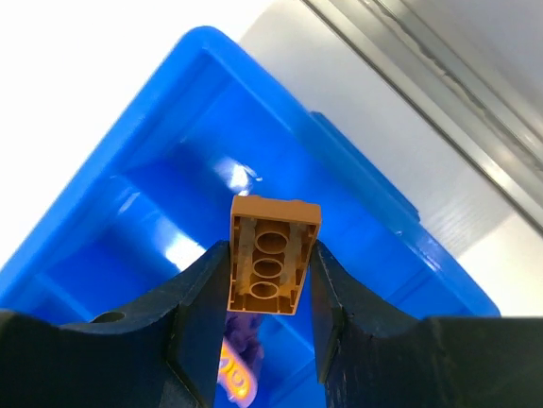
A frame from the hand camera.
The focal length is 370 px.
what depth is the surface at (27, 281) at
21.5 cm
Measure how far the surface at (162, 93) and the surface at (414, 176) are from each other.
16.4 cm
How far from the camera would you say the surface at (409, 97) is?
23.4 cm
